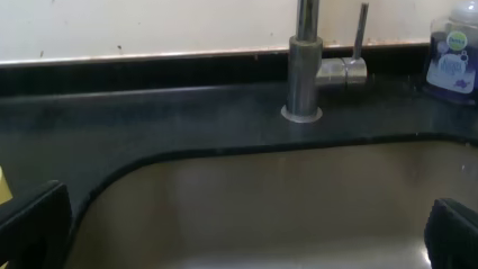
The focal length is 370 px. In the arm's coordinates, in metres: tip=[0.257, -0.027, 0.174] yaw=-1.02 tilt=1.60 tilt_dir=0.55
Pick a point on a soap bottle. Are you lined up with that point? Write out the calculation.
Soap bottle: at (463, 54)
Where the gripper would land if lowered straight down: below the image
Gap right in the image ≈ 0.235 m
Gap up in the image ≈ 0.320 m
Image right, in the arm's axes = (cos(yaw), sin(yaw)) = (cos(-1.02), sin(-1.02)) = (0.523, -0.852)
Image up, in the arm's axes = (-sin(yaw), cos(yaw)) = (0.852, 0.523)
Move = gap right × image right + gap up × image up = 0.235 × (0.523, -0.852) + 0.320 × (0.852, 0.523) = (0.396, -0.033) m
Target = tip + move = (0.257, -0.027) + (0.396, -0.033) = (0.653, -0.060) m
Length of the move = √(0.396² + (-0.033)²) = 0.397 m
Lined up (within 0.02 m)? 0.397 ≥ 0.02, so no
